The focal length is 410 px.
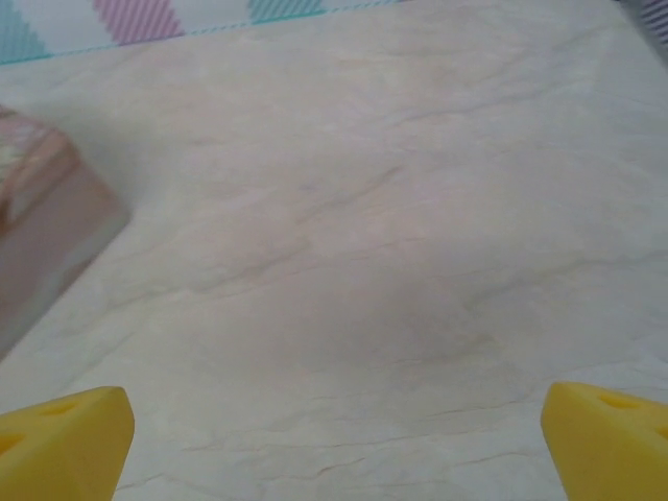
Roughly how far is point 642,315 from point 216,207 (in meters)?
0.303

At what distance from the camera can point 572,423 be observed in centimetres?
8.3

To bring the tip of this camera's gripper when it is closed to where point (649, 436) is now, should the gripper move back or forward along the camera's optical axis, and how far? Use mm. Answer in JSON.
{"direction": "back", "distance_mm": 26}

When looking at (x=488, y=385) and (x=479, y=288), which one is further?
(x=479, y=288)

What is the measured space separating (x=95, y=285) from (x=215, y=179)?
4.94 inches

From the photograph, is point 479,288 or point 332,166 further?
point 332,166

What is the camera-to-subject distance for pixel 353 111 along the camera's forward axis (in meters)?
0.372

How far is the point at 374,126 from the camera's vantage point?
358 millimetres

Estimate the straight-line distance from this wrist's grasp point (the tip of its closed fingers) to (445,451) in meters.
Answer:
0.160

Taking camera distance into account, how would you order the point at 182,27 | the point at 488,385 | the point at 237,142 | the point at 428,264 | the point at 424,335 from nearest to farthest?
1. the point at 488,385
2. the point at 424,335
3. the point at 428,264
4. the point at 237,142
5. the point at 182,27

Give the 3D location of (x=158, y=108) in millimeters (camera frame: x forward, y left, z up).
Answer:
(411, 173, 145)

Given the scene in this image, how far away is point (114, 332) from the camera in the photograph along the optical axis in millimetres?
285

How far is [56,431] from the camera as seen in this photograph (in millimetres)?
72

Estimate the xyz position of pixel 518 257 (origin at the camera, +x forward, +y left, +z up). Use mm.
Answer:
(276, -128, -4)

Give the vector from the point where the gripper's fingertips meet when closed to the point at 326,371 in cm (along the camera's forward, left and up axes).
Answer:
(16.0, 0.3, -3.8)

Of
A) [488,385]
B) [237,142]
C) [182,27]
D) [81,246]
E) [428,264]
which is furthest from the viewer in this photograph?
[182,27]

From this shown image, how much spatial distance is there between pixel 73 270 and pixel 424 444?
27.7 cm

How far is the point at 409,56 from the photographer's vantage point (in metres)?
0.402

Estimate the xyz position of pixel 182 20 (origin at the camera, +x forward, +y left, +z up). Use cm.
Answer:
(48.6, 17.6, 27.7)

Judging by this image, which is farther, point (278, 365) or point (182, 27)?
point (182, 27)

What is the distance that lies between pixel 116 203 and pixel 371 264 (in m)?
0.207

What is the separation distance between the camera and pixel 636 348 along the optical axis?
0.774ft

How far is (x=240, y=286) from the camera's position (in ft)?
0.957

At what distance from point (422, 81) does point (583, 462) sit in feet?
1.188

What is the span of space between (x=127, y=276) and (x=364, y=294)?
180mm

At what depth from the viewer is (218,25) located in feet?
1.612

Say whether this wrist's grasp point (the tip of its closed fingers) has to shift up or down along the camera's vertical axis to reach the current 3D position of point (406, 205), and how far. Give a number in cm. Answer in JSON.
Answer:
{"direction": "up", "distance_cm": 7.0}
